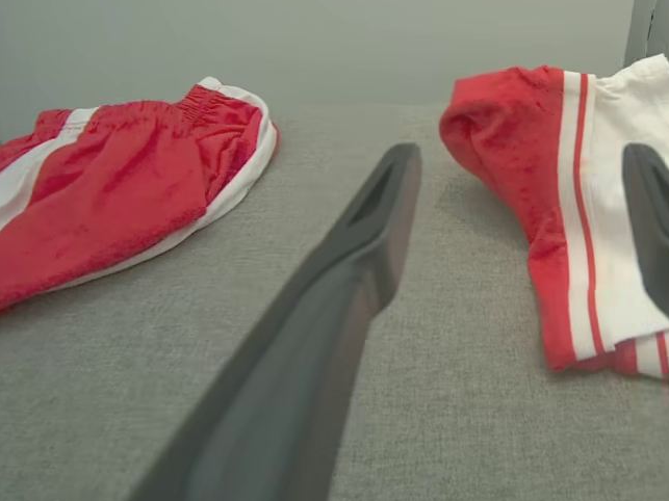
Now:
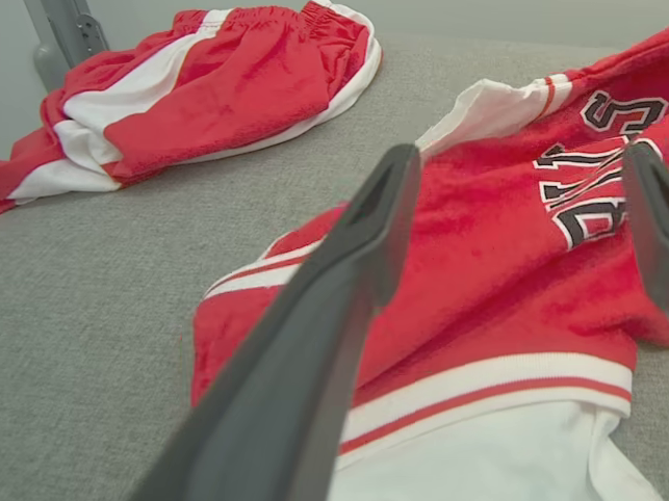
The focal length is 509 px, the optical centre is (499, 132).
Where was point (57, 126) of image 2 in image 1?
out of view
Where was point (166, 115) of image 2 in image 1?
[14, 242]
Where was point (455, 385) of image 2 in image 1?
out of view
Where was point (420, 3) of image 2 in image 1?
[337, 63]
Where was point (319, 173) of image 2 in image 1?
[196, 290]
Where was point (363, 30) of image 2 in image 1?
[256, 112]
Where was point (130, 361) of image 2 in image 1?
out of view
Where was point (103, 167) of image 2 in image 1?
out of view
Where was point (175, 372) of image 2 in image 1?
out of view
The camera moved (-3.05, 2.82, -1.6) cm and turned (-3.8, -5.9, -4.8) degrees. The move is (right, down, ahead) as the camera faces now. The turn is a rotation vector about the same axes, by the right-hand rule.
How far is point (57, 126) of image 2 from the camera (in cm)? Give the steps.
In image 1: out of view, so can't triangulate
Estimated depth ≈ 26.9 cm
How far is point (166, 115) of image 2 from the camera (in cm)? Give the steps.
In image 1: (14, 242)
Lens distortion: too large to triangulate
Estimated depth ≈ 28.8 cm
